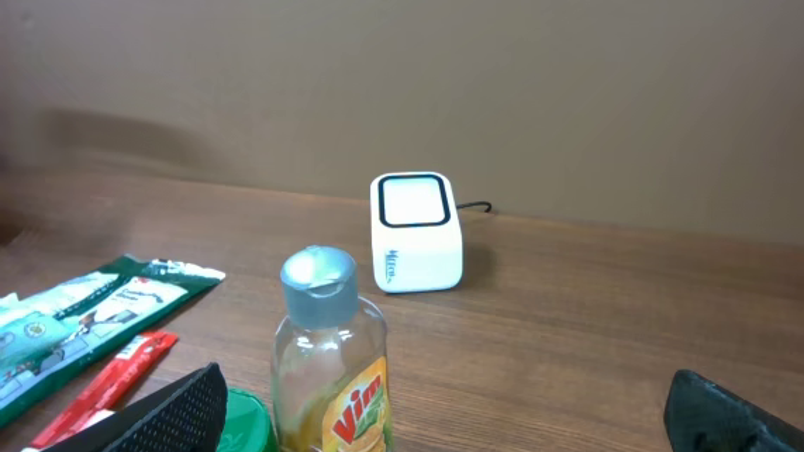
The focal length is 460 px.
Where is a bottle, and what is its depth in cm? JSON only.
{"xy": [330, 361], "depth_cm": 19.9}
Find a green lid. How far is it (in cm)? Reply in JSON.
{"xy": [248, 448], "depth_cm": 20.5}
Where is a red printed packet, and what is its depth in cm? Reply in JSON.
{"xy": [133, 361], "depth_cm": 35.8}
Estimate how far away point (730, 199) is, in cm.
56.2
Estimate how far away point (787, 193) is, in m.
0.542
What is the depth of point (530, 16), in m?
0.530
